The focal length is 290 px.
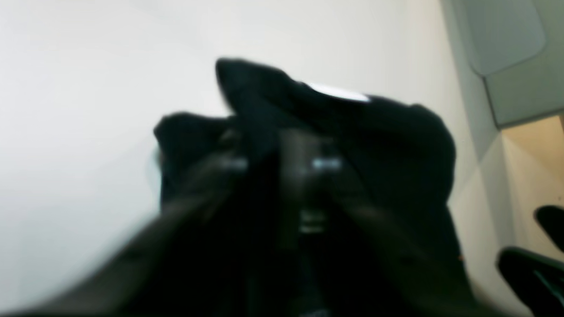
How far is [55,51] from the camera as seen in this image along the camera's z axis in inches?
5.08

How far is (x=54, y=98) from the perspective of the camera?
0.124m

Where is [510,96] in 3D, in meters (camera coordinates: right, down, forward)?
(0.334, -0.091, 0.434)

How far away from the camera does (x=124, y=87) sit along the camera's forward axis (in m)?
0.143

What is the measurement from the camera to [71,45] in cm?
13.4

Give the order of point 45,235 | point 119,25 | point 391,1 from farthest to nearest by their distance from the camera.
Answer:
point 391,1, point 119,25, point 45,235

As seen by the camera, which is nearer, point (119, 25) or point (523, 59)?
point (119, 25)

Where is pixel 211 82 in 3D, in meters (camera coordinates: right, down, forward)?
(-0.041, -0.044, 0.169)

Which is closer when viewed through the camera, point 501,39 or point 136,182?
point 136,182

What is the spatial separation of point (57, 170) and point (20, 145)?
1.7cm

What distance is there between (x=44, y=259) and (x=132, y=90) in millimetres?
85

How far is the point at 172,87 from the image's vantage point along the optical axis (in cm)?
15.7

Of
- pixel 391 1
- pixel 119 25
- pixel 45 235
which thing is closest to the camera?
pixel 45 235

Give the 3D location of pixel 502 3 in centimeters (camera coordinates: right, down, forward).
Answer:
(31.4, -22.0, 42.5)

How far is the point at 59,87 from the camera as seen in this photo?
4.97 inches

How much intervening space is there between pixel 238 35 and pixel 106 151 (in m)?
0.113

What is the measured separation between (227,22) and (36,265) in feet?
0.547

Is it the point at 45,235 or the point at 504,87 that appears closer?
the point at 45,235

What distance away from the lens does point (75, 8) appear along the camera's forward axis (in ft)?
0.454

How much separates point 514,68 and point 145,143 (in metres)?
0.508

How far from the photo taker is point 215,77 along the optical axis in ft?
0.562

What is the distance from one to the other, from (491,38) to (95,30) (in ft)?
1.682

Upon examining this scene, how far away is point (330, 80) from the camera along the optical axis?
0.237m
